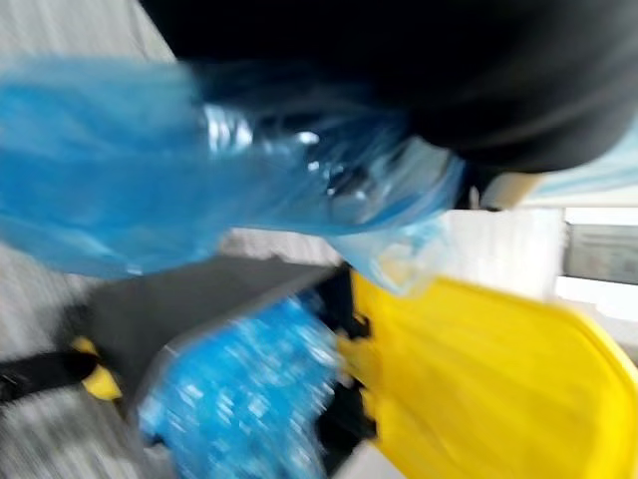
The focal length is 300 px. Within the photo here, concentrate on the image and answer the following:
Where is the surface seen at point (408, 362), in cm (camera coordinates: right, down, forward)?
(11.1, 15.9, 41.9)

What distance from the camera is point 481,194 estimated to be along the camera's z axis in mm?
96

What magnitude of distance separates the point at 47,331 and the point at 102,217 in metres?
0.58

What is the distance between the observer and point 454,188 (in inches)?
3.69

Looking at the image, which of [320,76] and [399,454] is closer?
[320,76]

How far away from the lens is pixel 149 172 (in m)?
0.07

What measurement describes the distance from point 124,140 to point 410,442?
50.3 cm

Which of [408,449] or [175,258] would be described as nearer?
[175,258]

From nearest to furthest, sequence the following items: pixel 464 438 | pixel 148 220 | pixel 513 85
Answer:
pixel 513 85
pixel 148 220
pixel 464 438

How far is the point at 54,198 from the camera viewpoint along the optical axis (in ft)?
0.22

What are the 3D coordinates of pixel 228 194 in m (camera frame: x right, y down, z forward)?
(-0.025, -0.013, 0.074)

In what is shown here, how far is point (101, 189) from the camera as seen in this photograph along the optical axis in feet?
0.22

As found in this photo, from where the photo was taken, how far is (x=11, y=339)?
456mm

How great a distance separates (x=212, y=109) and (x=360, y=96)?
32 mm

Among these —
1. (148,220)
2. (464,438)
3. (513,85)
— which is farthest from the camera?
(464,438)

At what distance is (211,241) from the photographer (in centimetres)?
8.2

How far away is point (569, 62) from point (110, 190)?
0.09 m

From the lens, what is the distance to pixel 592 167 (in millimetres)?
78

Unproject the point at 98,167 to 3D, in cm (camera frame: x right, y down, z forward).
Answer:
(-4.9, -1.7, 6.4)

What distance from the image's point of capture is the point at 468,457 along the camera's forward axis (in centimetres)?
37.5

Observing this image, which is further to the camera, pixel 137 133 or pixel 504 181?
pixel 504 181

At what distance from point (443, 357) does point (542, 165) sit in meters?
0.37

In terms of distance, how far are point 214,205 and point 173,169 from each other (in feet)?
0.04
